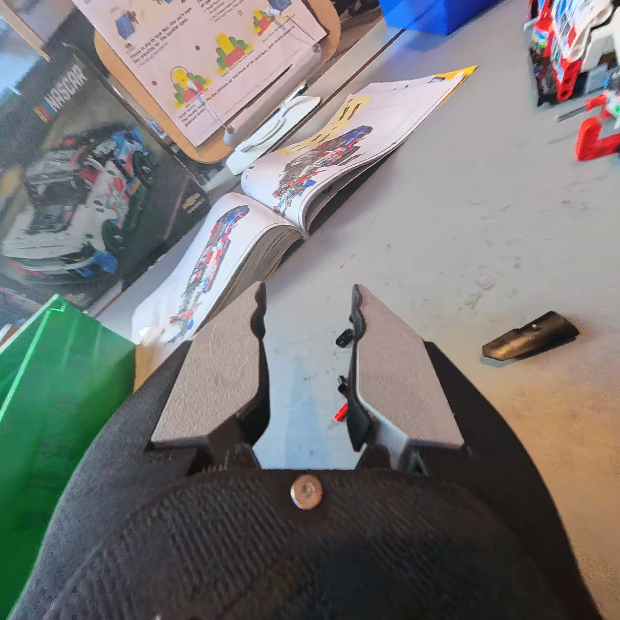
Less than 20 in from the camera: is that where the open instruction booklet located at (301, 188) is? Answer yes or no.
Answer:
Yes.
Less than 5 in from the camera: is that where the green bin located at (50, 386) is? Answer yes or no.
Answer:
No.
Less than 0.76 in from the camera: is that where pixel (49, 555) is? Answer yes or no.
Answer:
No.
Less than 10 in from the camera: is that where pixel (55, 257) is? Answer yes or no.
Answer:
No.
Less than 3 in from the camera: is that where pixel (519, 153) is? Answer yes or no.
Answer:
No.
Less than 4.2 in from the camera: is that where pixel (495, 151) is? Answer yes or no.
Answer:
No.
